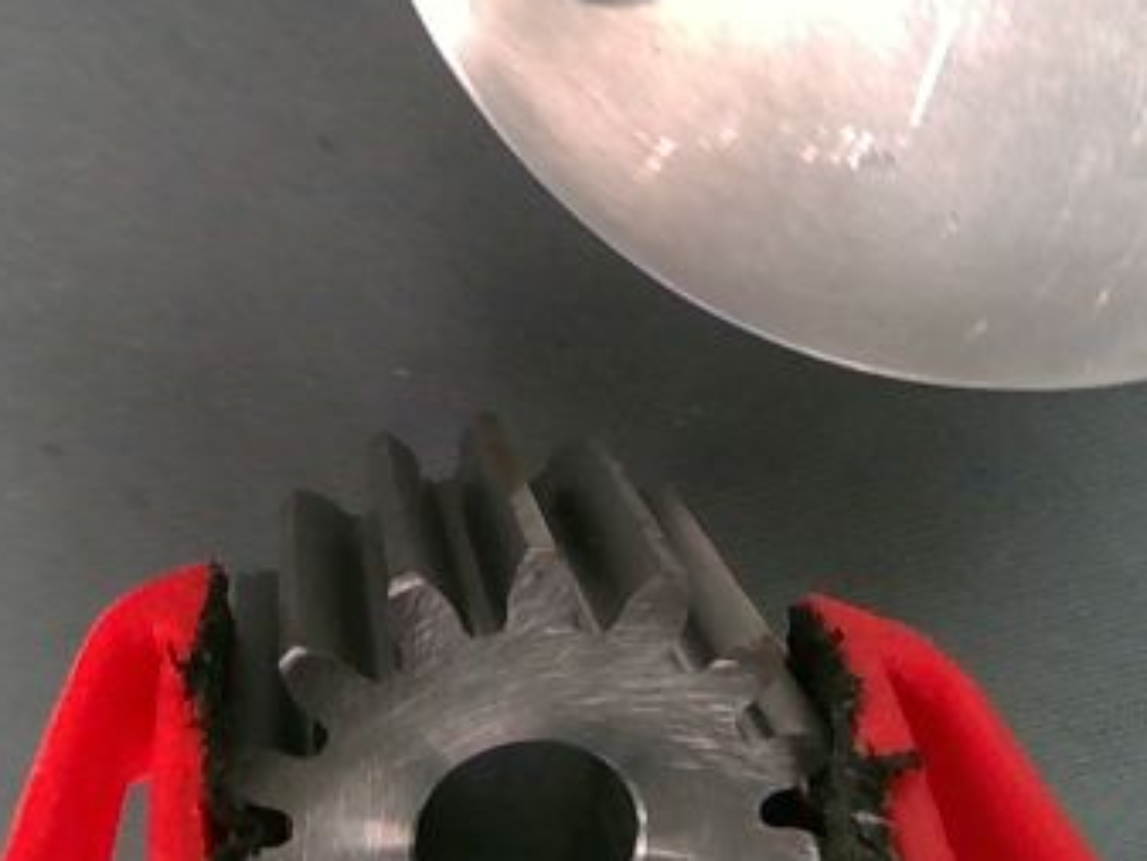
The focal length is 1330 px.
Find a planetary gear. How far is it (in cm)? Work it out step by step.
Pixel: (525, 838)
Endpoints: (243, 749), (808, 760)
Size in the image = sqrt((808 - 243)^2 + (760 - 749)^2) = 565 px
Real size: about 3.7 cm
Distance = focal length * real size / size in the image = 1330 * 3.7 / 565 = 8.7 cm
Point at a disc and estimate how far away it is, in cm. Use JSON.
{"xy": [873, 52], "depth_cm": 11.6}
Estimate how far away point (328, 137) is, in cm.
12.1
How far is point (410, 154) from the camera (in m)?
0.12
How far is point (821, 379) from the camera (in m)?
0.13
